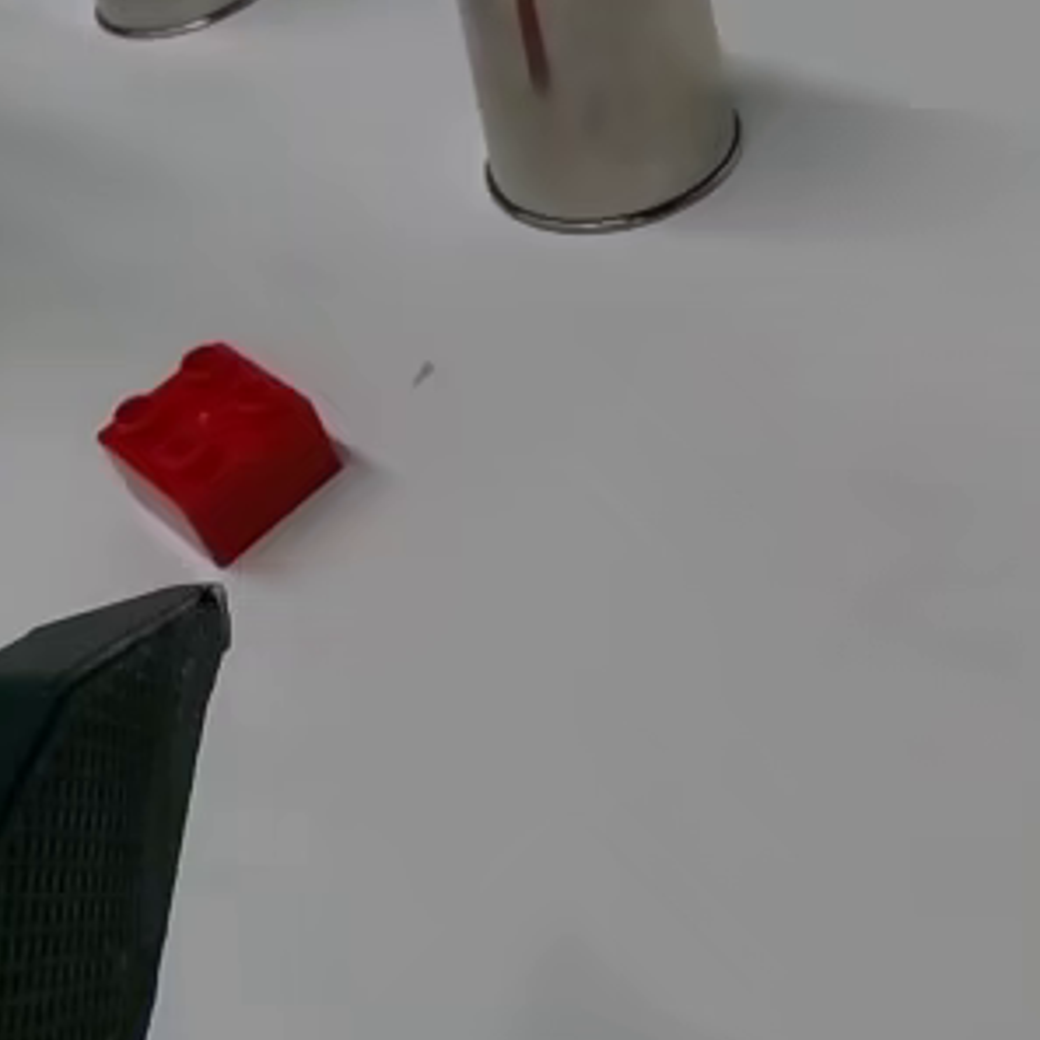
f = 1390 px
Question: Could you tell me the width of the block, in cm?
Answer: approx. 3.3 cm

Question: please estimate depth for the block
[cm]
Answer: approx. 24.2 cm

